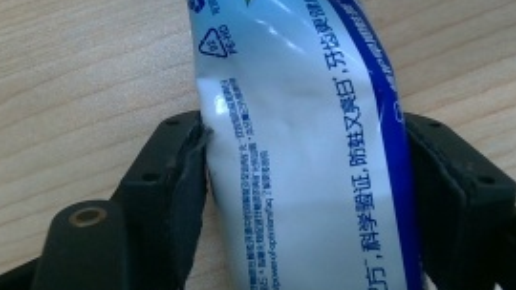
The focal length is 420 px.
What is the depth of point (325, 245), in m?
0.083
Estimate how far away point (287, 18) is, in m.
0.082
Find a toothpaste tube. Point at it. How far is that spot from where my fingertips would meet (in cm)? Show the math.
Where the fingertips would meet: at (293, 148), depth ≈ 11.4 cm
Toothpaste tube: at (304, 115), depth ≈ 7.3 cm
Forward = object depth − fingertip depth = 7.3 − 11.4 = -4.1 cm
Right of the fingertips ≈ -0.1 cm
Down from the fingertips ≈ -0.8 cm
Total distance = √(forward² + right² + down²) = √((-4.1)² + (-0.1)² + (-0.8)²) = 4.2 cm
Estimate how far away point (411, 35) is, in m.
0.118
